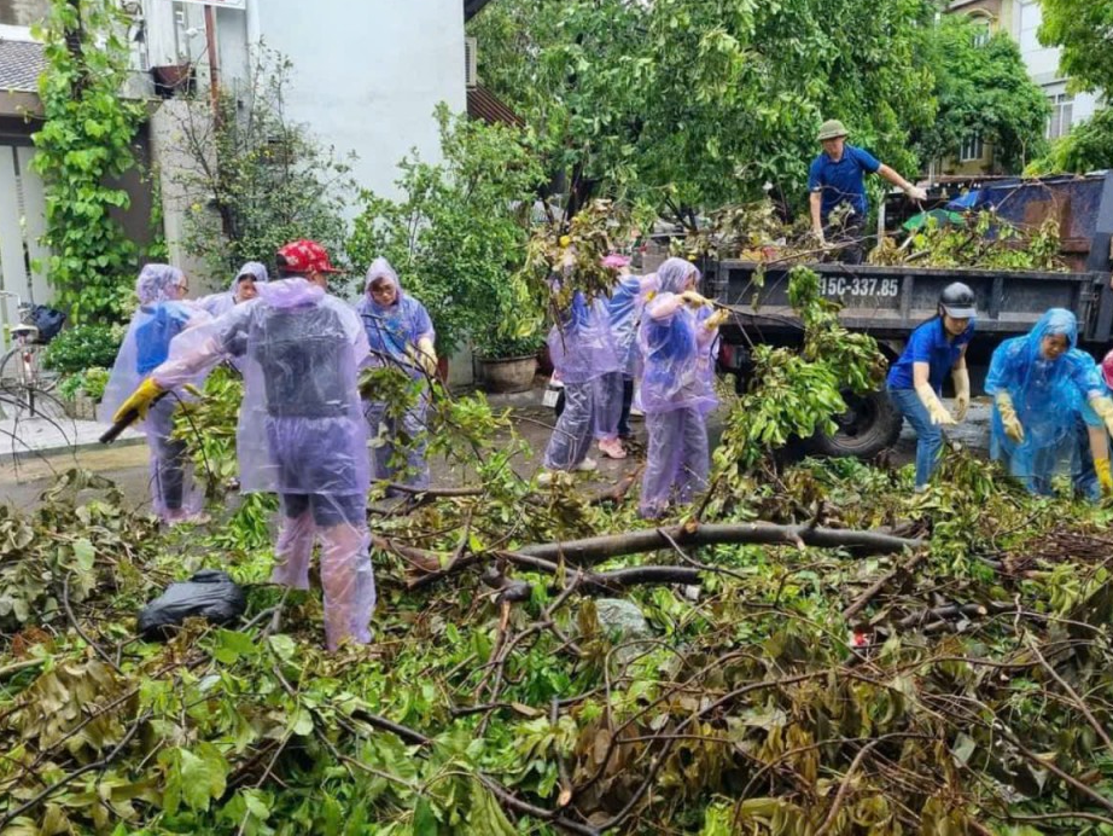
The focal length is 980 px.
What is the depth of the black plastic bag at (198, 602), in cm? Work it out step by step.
Edges: (137, 618), (245, 594)
Actual span ≈ 39.5 cm
Apparent span = sqrt((245 - 137)^2 + (618 - 594)^2) = 111 px
Depth = focal length * actual span / apparent span = 980 * 39.5 / 111 = 348.7 cm
